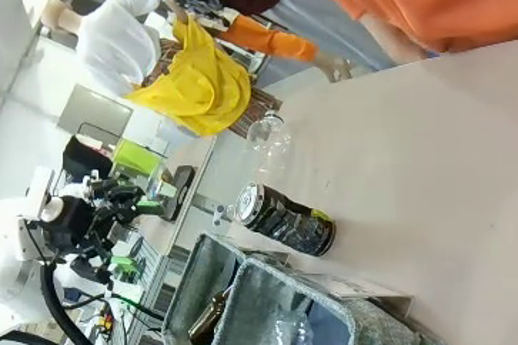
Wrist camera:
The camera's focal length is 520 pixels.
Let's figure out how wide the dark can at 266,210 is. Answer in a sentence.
I'd put it at 5.5 cm.
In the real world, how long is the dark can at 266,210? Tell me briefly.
Around 13.7 cm, longest side.
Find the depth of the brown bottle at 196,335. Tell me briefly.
Roughly 89.3 cm.
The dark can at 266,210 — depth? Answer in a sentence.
The dark can at 266,210 sits about 63.7 cm away.
